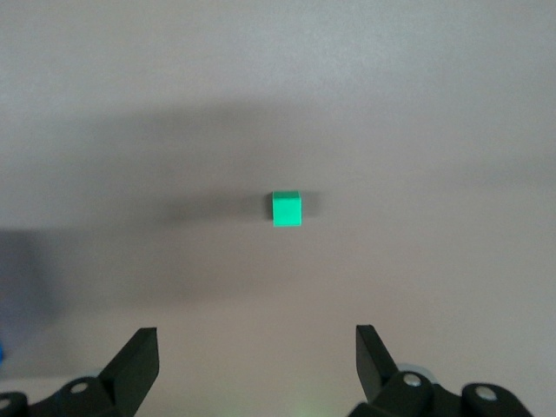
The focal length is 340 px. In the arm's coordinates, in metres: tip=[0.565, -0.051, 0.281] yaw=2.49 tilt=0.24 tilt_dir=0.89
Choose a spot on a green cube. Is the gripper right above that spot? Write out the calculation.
Green cube: pixel (287, 209)
Going straight down, the gripper lands at: (270, 177)
Gap right in the image ≈ 0.021 m
Gap up in the image ≈ -0.034 m
Image right, in the arm's axes = (cos(yaw), sin(yaw)) = (cos(2.49), sin(2.49)) = (-0.795, 0.606)
Image up, in the arm's axes = (-sin(yaw), cos(yaw)) = (-0.606, -0.795)
Move = gap right × image right + gap up × image up = 0.021 × (-0.795, 0.606) + (-0.034) × (-0.606, -0.795) = (0.004, 0.040) m
New position = tip + move = (0.565, -0.051) + (0.004, 0.040) = (0.569, -0.011) m
Length of the move = √(0.004² + 0.040²) = 0.040 m
Lined up (within 0.02 m)? 0.040 ≥ 0.02, so no
